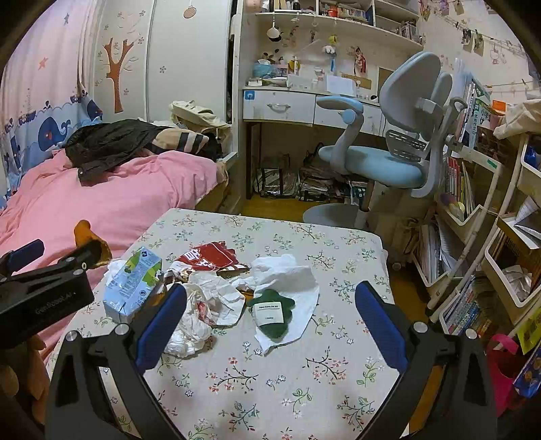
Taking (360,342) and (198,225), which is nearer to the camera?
(360,342)

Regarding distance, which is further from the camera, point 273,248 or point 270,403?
point 273,248

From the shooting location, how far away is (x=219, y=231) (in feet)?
1.433

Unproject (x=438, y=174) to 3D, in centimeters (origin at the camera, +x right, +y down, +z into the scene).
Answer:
(54.3, -17.1, 49.5)

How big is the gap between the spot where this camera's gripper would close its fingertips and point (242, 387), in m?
0.161

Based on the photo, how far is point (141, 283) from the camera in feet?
0.870

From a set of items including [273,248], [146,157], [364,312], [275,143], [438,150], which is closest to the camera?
[364,312]

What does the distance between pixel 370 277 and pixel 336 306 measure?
0.319 ft

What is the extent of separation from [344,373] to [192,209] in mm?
566

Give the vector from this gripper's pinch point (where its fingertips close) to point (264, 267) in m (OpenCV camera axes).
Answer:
(-0.010, 0.020, 0.162)

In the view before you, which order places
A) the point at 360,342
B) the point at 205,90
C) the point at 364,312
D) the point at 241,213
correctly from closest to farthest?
1. the point at 364,312
2. the point at 360,342
3. the point at 205,90
4. the point at 241,213

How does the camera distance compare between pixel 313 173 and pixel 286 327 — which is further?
pixel 313 173

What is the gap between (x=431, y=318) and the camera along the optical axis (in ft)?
2.067

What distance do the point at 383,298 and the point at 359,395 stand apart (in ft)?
0.562

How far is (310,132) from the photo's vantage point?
1.554 metres

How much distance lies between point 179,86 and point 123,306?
1.294 meters

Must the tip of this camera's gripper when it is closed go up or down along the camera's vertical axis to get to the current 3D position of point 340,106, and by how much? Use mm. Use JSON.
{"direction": "up", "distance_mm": 403}

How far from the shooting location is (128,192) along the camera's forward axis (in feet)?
1.575

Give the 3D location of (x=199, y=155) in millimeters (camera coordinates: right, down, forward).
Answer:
(-310, -312, 831)

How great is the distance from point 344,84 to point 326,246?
4.910ft

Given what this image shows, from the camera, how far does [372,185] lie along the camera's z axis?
790 millimetres

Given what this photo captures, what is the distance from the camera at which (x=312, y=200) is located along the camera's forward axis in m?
1.551

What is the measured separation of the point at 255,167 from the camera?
4.979 ft

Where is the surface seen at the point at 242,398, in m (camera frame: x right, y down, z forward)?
(-0.032, 0.192, 0.173)

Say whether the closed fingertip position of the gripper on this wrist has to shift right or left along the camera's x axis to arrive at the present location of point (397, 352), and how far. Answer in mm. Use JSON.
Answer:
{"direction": "right", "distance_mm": 48}

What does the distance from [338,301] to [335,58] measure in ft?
5.694

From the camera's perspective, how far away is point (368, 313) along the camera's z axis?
0.090m
